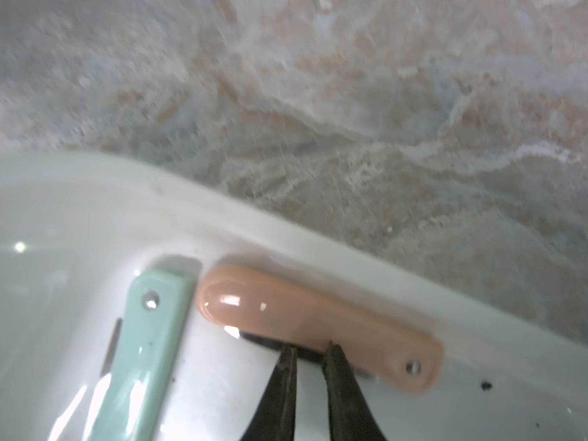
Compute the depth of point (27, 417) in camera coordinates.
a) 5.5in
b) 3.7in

b

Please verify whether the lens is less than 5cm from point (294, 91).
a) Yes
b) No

b

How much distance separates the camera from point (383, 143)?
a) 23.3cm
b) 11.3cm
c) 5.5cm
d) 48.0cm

b

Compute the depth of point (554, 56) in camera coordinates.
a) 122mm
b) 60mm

a

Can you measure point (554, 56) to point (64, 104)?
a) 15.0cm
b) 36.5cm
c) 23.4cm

c

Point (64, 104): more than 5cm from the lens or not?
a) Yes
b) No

a

